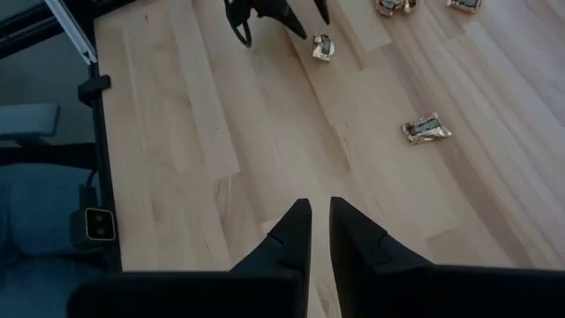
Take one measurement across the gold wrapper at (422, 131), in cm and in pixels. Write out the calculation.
Real size ≈ 4.7 cm
Opposite edges: (406, 137), (442, 124)
Size in pixels = √((442 − 406)² + (137 − 124)²) = 38 px
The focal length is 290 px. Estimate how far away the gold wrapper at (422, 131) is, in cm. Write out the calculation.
Depth = focal length × real size ÷ size in pixels = 290 × 4.7 ÷ 38 = 35.9 cm
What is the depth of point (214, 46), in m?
0.479
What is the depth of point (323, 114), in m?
0.405
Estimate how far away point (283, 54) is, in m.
0.449
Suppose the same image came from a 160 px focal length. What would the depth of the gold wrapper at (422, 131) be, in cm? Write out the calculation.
Depth = focal length × real size ÷ size in pixels = 160 × 4.7 ÷ 38 = 19.8 cm
